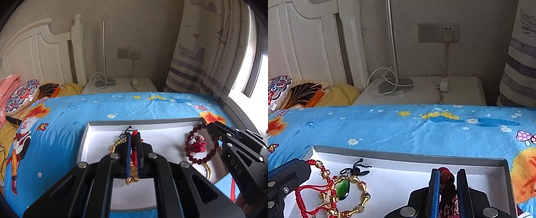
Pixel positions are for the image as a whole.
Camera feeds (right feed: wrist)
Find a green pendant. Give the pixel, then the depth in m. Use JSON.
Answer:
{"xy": [343, 190], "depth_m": 0.231}

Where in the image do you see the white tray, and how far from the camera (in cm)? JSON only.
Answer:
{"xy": [395, 187], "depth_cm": 23.0}

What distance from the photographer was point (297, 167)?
0.148 m

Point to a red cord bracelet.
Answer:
(313, 207)

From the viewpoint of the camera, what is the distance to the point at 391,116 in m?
0.360

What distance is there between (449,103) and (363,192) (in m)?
0.491

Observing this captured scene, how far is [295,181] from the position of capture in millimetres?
139

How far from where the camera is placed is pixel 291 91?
0.869m

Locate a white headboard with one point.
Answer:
(291, 27)

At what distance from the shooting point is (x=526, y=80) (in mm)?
453

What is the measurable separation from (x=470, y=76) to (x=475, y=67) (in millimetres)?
49

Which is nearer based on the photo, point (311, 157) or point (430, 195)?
point (430, 195)

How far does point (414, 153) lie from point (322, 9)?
841 millimetres

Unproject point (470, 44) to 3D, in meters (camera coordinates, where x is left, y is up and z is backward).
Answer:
(-0.280, 0.286, -0.748)

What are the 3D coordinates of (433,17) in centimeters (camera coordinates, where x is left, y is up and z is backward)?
(-11.3, 39.0, -73.3)

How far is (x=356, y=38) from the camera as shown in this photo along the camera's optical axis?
0.808m

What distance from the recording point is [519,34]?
18.06 inches

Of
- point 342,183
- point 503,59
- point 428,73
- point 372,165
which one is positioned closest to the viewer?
point 342,183

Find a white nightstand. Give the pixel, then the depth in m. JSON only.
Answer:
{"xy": [454, 93], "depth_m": 0.698}

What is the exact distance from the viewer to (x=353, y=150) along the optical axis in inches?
10.31

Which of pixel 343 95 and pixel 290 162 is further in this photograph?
pixel 343 95

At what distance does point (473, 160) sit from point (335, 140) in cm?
24.5

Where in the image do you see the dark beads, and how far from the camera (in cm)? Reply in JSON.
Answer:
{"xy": [446, 205], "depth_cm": 10.7}
